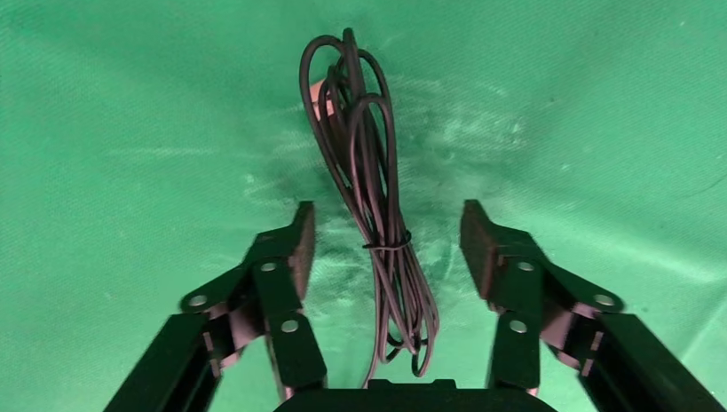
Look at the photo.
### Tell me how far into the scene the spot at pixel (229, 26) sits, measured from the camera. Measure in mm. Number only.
136

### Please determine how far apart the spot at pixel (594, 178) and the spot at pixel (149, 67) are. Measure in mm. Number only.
177

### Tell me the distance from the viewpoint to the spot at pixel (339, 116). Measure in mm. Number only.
138

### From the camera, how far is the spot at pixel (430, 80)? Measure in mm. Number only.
143

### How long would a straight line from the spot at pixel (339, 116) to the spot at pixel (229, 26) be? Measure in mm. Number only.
50

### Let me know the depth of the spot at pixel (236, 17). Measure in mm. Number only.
134

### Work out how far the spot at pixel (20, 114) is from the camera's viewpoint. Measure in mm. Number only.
142

